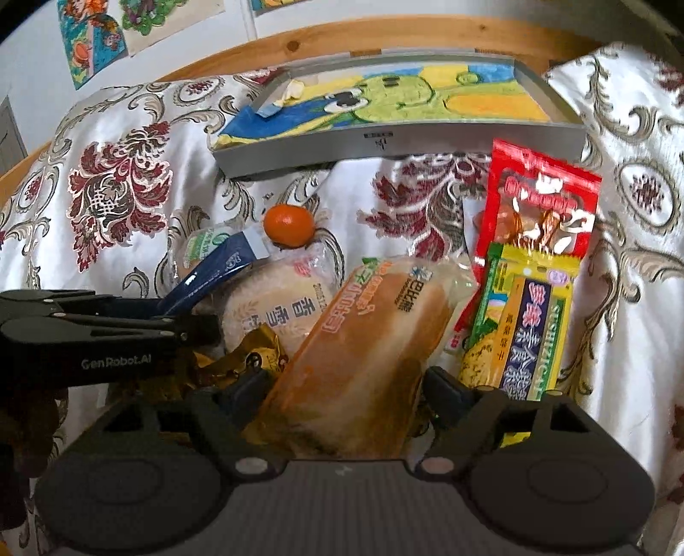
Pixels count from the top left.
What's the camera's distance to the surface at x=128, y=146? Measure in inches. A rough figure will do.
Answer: 11 inches
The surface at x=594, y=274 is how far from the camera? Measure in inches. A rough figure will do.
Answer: 6 inches
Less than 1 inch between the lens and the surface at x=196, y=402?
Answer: no
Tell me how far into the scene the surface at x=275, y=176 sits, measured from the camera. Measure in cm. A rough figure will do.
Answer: 30 centimetres
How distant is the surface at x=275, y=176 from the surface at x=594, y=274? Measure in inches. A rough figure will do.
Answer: 11 inches
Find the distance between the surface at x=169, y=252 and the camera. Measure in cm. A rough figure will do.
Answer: 24 centimetres
